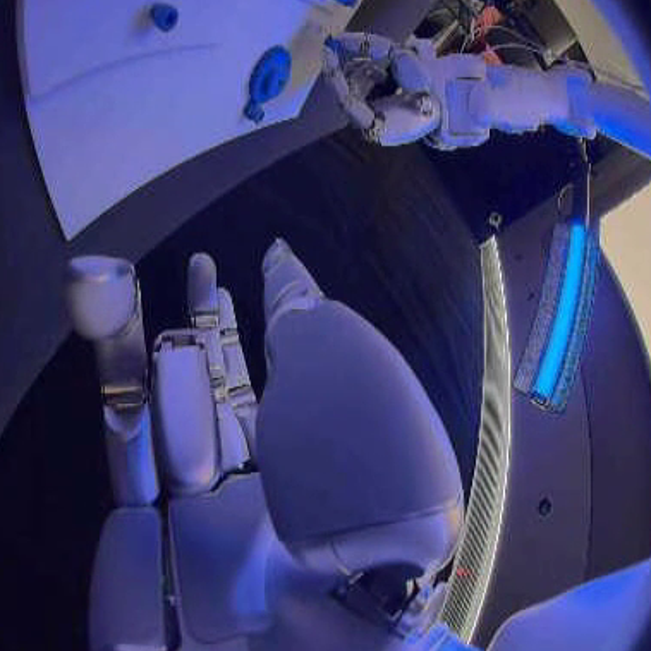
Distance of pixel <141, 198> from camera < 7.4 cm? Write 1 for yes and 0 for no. 0
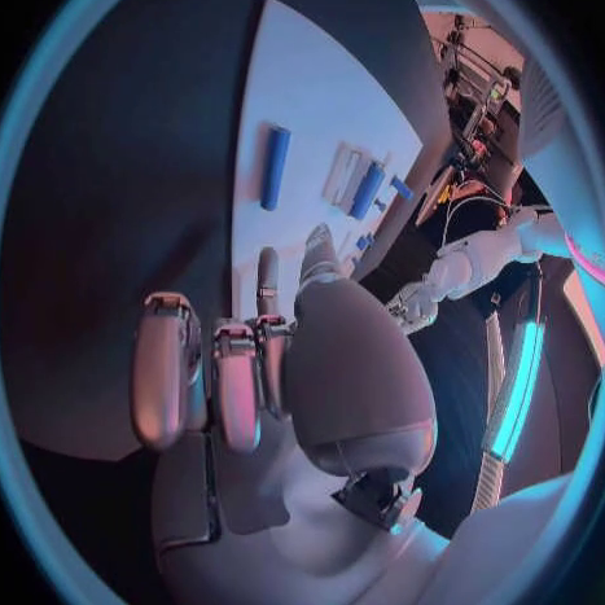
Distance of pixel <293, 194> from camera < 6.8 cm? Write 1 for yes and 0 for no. 0
